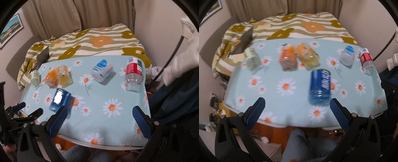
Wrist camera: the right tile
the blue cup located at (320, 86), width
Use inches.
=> 2.2
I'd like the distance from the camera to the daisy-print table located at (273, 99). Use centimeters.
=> 23.5
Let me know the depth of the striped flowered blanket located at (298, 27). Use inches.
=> 28.3
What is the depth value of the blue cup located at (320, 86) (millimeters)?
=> 183
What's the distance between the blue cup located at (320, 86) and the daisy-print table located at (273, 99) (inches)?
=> 6.0
